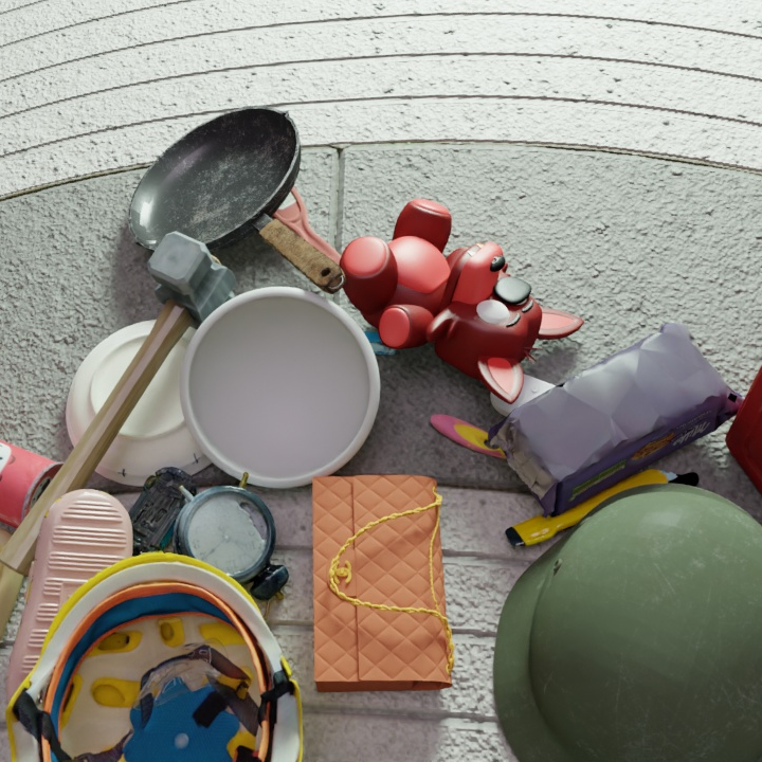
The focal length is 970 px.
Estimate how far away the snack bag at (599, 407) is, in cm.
82.1
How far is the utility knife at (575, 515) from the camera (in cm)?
81.9
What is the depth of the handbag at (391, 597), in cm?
79.8
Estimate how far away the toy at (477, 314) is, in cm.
88.5
